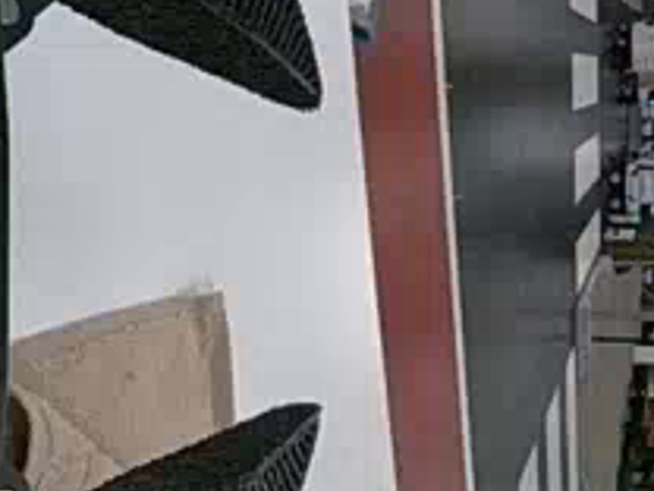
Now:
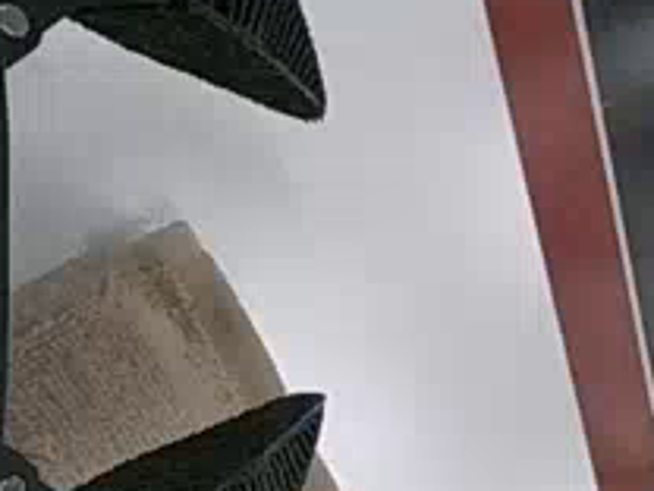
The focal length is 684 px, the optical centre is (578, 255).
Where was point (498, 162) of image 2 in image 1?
[359, 303]
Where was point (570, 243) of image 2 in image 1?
[407, 323]
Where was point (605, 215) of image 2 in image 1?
[444, 298]
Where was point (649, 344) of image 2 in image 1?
[472, 427]
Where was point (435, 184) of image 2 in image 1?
[316, 322]
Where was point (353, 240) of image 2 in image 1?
[264, 362]
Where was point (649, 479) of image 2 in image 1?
out of view
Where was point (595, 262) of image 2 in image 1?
[429, 343]
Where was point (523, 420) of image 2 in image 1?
[352, 485]
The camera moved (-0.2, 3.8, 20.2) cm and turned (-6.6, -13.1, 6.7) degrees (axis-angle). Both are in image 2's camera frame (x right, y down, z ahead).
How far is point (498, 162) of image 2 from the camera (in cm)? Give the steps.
Same point in image 1: (359, 303)
Lens distortion: small
With the camera's turn undone = (359, 303) rotated by (6.6, 13.1, -6.7) degrees = (525, 239)
Shift in y = 239 - 162 = 77 px
Pixels from centre = 239 - 255 = -16 px
Depth = (focal length * move down - pixels from centre * move ahead) / shift = (684 * 3.8 - (-16) * 20.2) / 77 = (2599.2 - (-323.2)) / 77 = 2922.4 / 77 = 38.0 cm
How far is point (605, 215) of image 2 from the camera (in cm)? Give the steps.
Same point in image 1: (444, 298)
Lens distortion: small
With the camera's turn undone = (444, 298) rotated by (6.6, 13.1, -6.7) degrees = (603, 225)
Shift in y = 225 - 215 = 10 px
Pixels from centre = 225 - 255 = -30 px
Depth = (focal length * move down - pixels from centre * move ahead) / shift = (684 * 3.8 - (-30) * 20.2) / 10 = (2599.2 - (-606)) / 10 = 3205.2 / 10 = 320.5 cm
